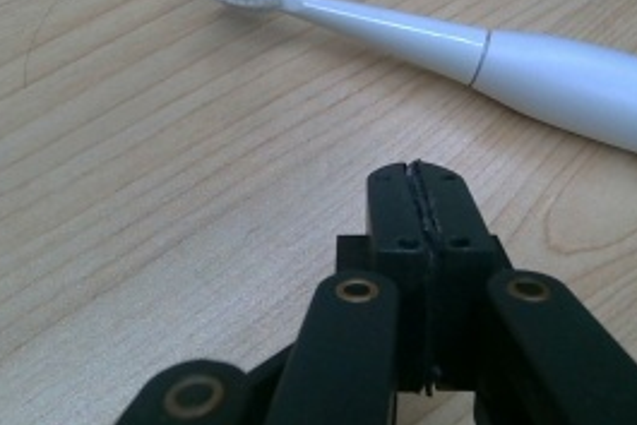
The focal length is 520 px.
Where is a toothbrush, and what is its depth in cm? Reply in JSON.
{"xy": [592, 94], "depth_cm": 13.6}
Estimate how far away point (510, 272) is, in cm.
7.6
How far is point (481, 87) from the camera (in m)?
0.147
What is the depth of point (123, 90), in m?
0.143
